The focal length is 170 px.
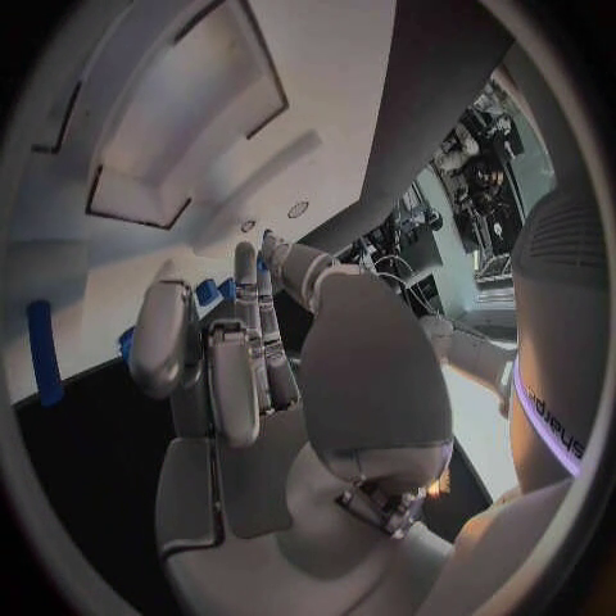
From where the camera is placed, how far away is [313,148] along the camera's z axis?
0.09 m

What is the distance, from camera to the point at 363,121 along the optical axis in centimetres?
8.6

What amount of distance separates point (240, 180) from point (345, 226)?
28.9cm

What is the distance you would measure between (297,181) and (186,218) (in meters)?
0.08

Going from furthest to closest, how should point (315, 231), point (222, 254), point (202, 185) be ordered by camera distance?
point (315, 231), point (222, 254), point (202, 185)

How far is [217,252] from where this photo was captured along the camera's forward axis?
0.13 m

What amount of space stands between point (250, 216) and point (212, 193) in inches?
1.46

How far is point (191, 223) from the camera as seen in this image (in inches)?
3.58

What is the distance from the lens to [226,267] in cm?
17.0

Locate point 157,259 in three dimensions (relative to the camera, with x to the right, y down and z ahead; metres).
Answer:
(-0.103, -0.027, 0.093)

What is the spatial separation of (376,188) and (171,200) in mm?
264

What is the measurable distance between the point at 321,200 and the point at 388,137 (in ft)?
0.28

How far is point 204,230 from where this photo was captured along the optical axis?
0.337 feet

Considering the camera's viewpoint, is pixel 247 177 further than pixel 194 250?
No

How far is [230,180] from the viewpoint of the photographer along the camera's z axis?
82mm

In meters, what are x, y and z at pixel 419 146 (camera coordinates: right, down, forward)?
(0.146, -0.163, 0.152)

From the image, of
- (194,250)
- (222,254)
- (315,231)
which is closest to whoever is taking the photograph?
(194,250)

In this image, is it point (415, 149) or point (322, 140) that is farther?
point (415, 149)

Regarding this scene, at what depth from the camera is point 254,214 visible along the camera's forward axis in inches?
4.66

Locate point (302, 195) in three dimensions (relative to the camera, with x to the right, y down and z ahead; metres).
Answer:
(-0.001, -0.075, 0.132)

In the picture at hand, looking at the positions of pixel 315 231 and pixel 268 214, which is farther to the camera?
pixel 315 231

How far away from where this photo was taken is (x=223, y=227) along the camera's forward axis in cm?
10.9

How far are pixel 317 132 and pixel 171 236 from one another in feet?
0.34
